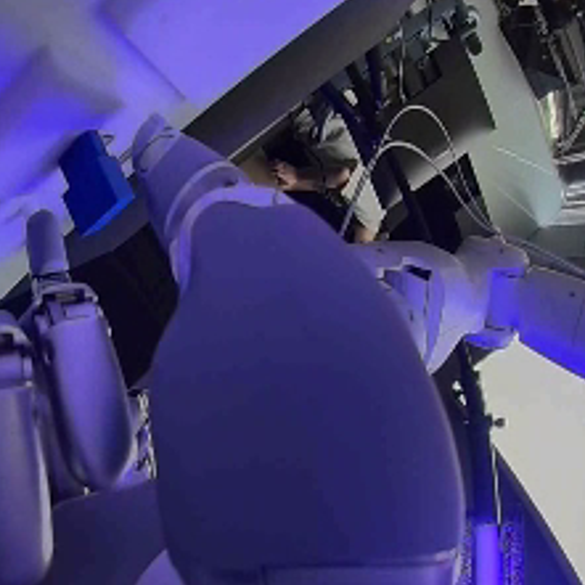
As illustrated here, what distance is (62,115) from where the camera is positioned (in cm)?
8.5

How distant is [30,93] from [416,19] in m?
1.47

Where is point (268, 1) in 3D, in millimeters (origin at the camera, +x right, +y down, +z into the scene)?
(-3, -89, 123)

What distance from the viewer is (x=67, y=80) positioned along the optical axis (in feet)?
0.25

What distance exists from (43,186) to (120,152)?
42 mm

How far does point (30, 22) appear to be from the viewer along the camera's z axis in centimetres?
5.4

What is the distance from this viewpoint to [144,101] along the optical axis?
0.427 ft

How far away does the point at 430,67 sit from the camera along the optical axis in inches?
51.51

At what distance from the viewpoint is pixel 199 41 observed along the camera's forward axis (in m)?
0.11

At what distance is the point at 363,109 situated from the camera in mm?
747

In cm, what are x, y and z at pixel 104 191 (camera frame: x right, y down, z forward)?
(-6.1, -2.8, 10.5)

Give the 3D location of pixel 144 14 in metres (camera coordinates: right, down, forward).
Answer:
(-0.034, -0.059, 0.077)

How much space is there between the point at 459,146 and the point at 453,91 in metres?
0.17

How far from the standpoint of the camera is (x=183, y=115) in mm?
189

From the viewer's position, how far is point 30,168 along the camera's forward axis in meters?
0.09
